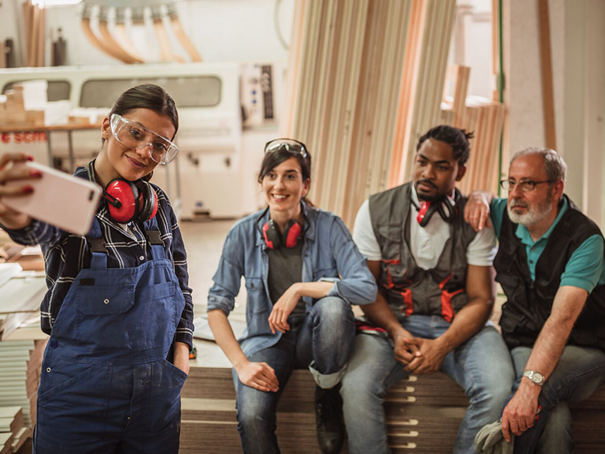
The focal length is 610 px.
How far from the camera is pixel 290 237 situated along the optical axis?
8.22 feet

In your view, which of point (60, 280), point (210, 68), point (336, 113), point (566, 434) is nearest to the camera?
point (60, 280)

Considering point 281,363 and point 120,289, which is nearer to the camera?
point 120,289

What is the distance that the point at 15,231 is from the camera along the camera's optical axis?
4.38 feet

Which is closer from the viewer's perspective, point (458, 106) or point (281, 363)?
point (281, 363)

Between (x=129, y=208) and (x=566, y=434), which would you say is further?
(x=566, y=434)

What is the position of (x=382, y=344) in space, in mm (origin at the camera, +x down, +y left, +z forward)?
(487, -330, 2536)

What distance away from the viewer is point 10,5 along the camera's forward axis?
7.68 m

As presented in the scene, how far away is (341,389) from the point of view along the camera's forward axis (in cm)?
240

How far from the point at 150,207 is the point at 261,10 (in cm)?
670

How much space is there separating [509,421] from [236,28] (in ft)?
21.8

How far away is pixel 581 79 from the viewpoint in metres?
3.70

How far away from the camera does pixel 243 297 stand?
4.43 meters

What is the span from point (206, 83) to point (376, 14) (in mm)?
3846

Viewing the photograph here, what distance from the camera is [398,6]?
3.51 m

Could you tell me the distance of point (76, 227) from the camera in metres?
1.16

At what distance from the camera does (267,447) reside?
2259mm

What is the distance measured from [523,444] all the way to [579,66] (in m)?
2.43

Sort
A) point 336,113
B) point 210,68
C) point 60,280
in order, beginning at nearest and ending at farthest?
1. point 60,280
2. point 336,113
3. point 210,68

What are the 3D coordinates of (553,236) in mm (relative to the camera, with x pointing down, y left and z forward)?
(39, -1008, 2456)

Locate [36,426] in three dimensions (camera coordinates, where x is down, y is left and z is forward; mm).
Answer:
(524, 698, 1618)

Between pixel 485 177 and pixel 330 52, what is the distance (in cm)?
138

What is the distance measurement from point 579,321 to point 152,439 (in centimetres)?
169
